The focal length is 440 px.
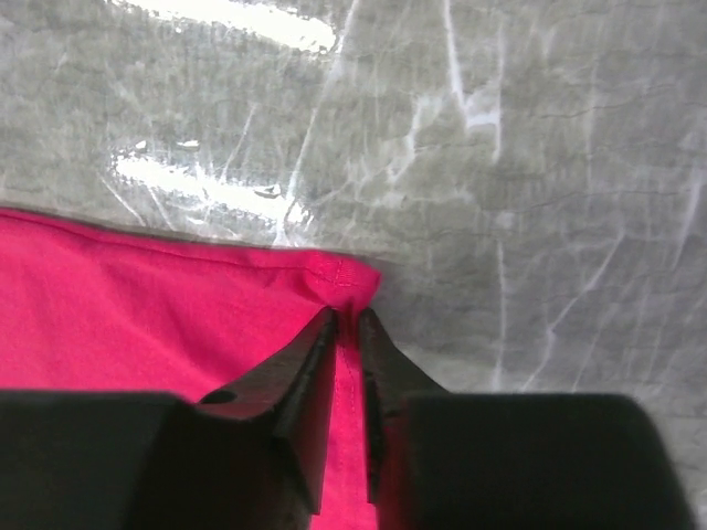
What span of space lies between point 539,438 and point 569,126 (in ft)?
0.333

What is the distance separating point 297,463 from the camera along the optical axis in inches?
2.91

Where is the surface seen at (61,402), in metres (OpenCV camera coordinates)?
(-0.024, 0.011, 0.034)

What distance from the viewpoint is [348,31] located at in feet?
0.370

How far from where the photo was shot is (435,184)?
126 millimetres

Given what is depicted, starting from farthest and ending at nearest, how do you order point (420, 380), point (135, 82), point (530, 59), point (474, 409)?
point (135, 82) > point (530, 59) > point (420, 380) > point (474, 409)

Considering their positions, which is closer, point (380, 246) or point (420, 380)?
point (420, 380)

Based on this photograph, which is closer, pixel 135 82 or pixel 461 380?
pixel 135 82

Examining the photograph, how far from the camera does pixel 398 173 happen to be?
127 mm

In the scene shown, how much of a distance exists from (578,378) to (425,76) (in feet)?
0.352

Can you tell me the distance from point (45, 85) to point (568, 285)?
0.579ft

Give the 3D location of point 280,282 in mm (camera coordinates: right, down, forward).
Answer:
(-28, 7, 149)

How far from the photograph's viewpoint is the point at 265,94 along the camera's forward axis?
0.409 feet

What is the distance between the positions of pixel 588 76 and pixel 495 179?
0.033 m

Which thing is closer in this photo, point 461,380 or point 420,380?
point 420,380

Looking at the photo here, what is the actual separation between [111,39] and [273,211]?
69 millimetres

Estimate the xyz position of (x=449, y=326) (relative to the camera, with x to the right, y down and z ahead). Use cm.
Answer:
(2.9, 2.1, 14.5)

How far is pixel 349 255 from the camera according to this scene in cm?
14.2

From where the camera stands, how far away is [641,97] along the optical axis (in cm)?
10.5

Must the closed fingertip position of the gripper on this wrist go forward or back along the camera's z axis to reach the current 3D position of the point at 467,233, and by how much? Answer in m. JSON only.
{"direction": "back", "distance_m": 0.019}

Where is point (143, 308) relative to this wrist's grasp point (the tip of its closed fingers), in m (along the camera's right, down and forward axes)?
(-0.079, -0.001, 0.017)

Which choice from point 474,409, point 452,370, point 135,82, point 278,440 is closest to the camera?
point 474,409

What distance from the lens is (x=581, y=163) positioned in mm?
115

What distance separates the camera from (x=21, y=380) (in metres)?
0.207

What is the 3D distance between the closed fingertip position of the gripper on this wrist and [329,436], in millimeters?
58

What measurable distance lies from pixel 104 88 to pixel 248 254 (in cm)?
6.8

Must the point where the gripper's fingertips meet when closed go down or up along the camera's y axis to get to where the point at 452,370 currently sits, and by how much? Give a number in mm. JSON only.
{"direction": "down", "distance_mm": 19}
